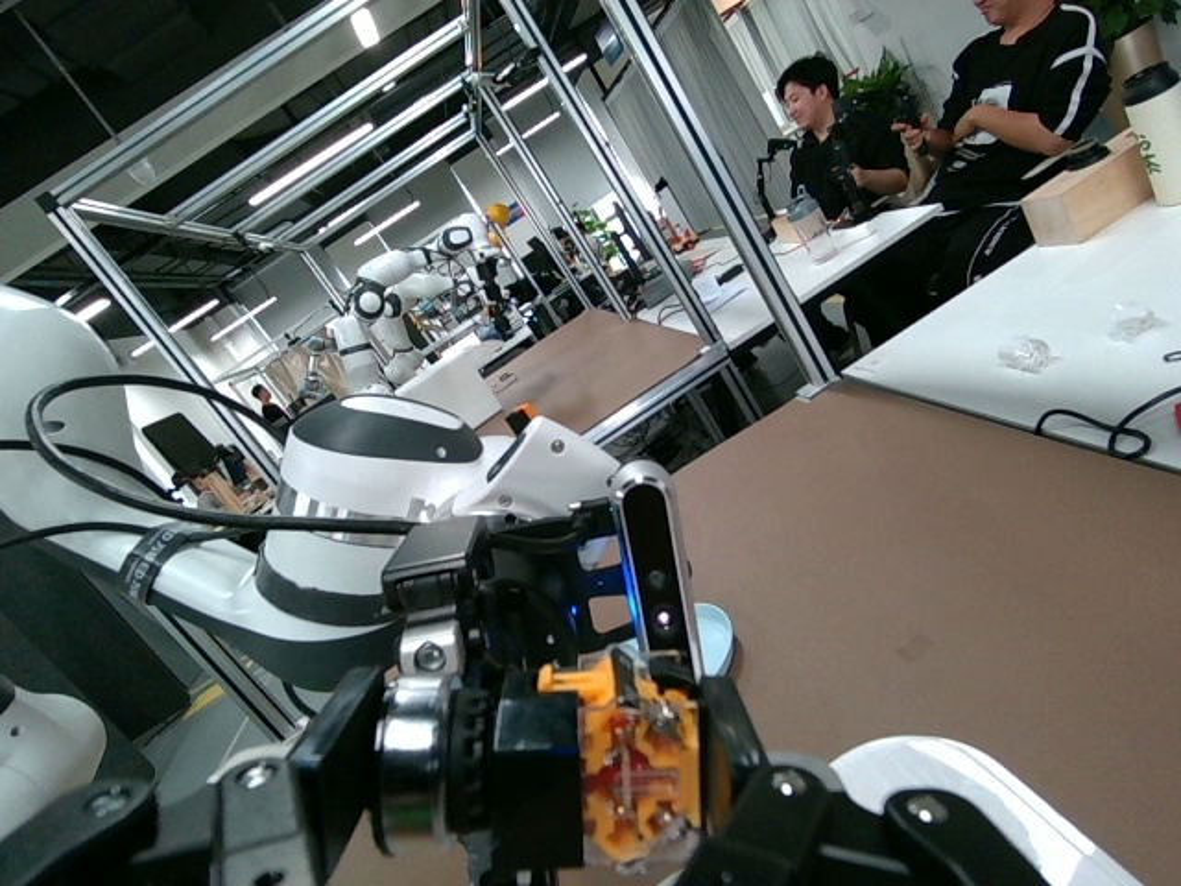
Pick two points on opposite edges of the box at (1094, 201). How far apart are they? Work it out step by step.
Actual size ≈ 10.6 cm
Edge pixels: (1075, 172), (1110, 224)
Size in pixels = √((1110 − 1075)² + (224 − 172)²) = 63 px
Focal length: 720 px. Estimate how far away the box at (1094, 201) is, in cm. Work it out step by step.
Distance from the camera = focal length × actual size ÷ size in pixels = 720 × 10.6 ÷ 63 = 121.1 cm
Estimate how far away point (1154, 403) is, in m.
0.745
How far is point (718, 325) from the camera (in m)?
2.134
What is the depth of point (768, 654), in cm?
75.2
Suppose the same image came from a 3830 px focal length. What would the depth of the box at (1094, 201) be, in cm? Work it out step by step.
Distance from the camera = focal length × actual size ÷ size in pixels = 3830 × 10.6 ÷ 63 = 644.4 cm
